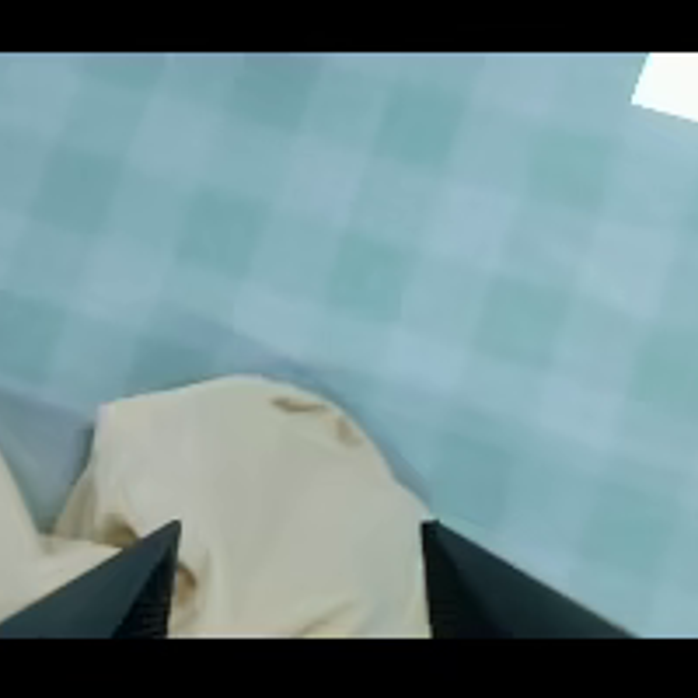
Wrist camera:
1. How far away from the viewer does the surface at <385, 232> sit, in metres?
0.421
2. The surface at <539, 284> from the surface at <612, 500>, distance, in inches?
4.5
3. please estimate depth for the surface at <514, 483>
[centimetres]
39.6
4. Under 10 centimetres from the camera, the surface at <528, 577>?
no
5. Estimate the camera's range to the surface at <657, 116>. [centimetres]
43.7
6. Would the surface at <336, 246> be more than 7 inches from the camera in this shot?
yes
